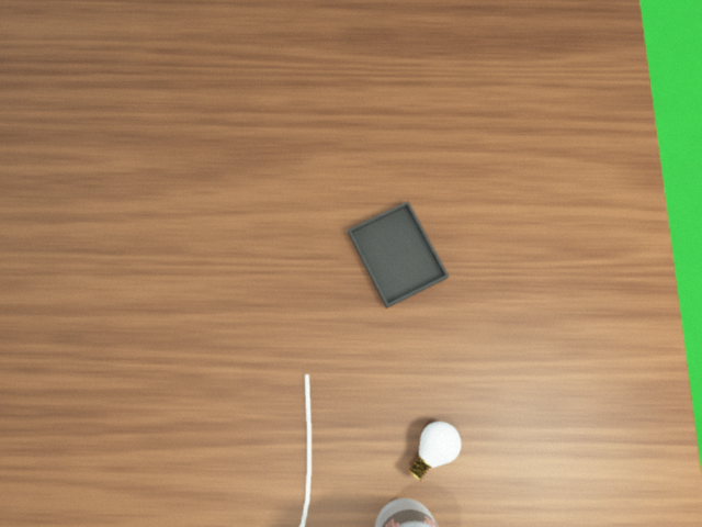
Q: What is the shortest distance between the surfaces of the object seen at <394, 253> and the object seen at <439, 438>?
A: 10 centimetres
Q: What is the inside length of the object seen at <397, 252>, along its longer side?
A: 7 centimetres
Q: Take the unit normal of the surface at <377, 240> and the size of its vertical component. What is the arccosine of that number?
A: 0°
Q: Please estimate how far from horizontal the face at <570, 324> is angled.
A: 0°
